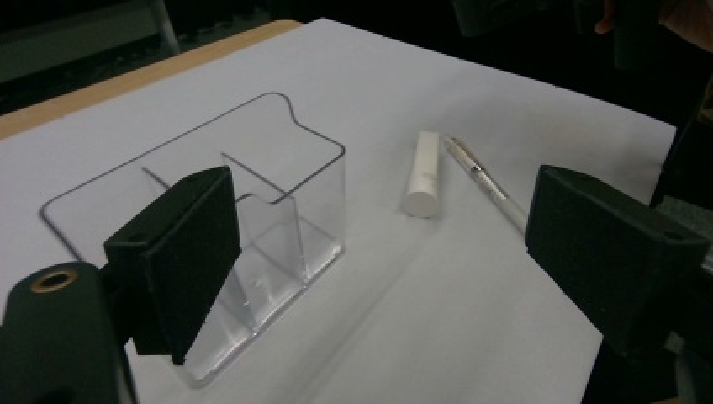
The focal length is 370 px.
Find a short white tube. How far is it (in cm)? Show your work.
Pixel: (422, 191)
Opposite edges: (411, 174), (438, 175)
Size in the image = √((438 - 411)² + (175 - 174)²) = 27 px
Physical size ≈ 2.1 cm
Distance from the camera = focal length × physical size / size in the image = 370 × 2.1 / 27 = 28.8 cm
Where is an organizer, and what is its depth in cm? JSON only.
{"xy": [283, 160], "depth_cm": 23.4}
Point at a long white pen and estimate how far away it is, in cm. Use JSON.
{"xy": [456, 147], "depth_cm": 33.0}
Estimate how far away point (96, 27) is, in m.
1.500
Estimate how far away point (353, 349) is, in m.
0.209
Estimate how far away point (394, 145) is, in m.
0.350
